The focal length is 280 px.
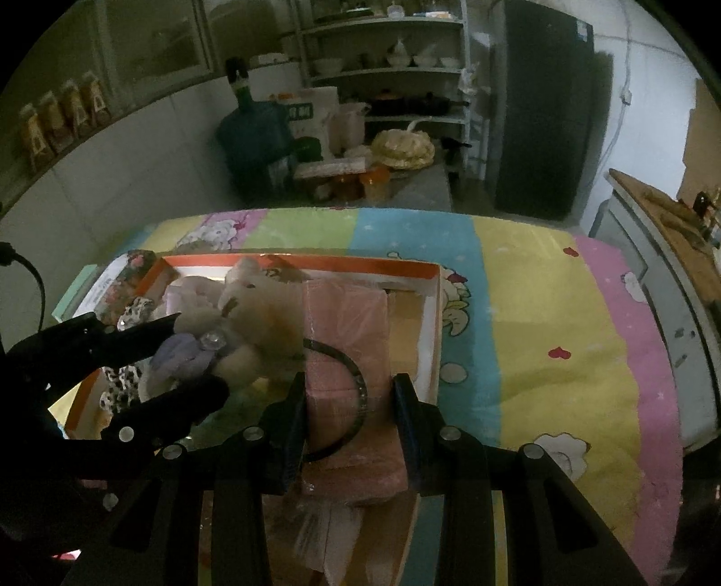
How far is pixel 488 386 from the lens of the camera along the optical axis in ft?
0.53

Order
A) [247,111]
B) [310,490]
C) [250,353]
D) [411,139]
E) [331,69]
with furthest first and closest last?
1. [331,69]
2. [411,139]
3. [247,111]
4. [250,353]
5. [310,490]

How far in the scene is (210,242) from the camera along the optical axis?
0.32 metres

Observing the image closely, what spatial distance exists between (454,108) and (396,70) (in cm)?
45.9

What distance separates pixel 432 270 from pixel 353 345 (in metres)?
0.11

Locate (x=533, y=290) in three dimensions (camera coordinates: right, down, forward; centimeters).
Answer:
(15.6, -1.5, 20.6)

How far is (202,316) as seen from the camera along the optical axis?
125 millimetres

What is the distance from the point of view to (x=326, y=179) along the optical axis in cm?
86.1

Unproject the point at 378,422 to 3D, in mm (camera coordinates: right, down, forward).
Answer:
(10, 46, 104)

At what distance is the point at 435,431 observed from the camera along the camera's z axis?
8.2 centimetres

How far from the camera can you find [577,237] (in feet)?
0.81

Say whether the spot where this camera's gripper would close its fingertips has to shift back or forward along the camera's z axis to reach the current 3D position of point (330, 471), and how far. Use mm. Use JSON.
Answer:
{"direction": "back", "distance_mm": 30}

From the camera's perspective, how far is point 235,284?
12.9 cm

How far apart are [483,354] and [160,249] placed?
17.28 inches

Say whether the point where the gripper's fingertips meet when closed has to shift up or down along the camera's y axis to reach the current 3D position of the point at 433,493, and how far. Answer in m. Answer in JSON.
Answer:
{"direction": "down", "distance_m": 0.018}

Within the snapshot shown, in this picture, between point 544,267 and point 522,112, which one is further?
point 522,112

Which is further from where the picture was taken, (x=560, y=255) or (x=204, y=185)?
(x=204, y=185)

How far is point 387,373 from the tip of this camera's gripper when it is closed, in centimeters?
2.4

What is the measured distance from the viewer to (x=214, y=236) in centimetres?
32.9

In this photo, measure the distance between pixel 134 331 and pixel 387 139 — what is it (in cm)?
114.6

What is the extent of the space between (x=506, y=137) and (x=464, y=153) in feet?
1.25

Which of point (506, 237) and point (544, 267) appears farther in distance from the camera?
point (506, 237)

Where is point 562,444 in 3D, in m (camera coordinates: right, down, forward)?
(0.131, 0.086, 0.123)

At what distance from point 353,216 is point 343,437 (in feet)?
0.85

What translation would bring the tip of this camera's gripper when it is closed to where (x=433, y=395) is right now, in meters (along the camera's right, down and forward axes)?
(0.039, 0.008, 0.004)

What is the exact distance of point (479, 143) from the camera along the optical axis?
5.212 ft

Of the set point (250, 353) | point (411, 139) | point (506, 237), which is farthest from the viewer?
point (411, 139)
